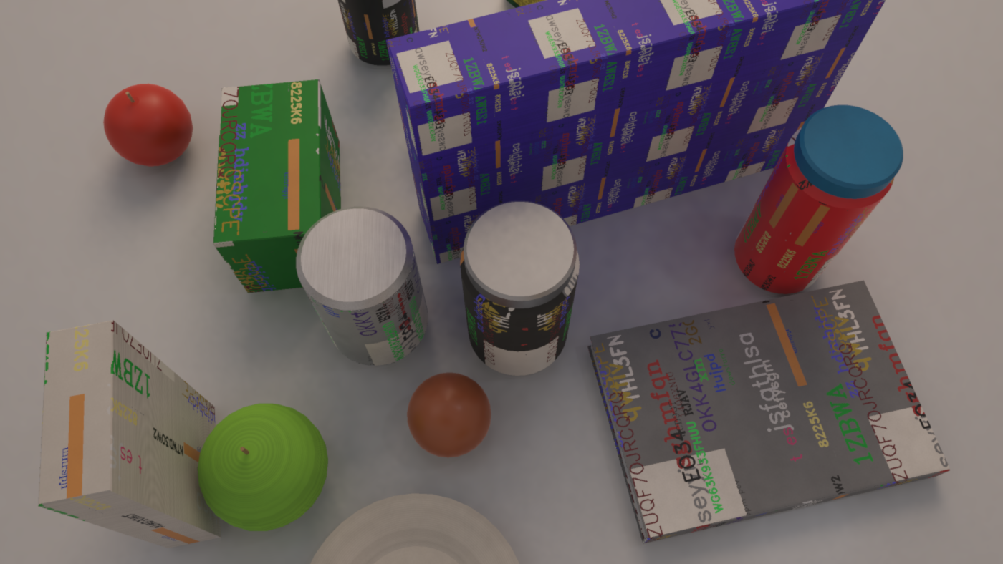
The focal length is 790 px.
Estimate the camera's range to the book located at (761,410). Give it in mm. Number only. 544
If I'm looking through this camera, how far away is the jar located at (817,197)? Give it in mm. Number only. 485
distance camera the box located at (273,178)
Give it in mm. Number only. 556
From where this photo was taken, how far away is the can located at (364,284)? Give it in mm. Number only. 488
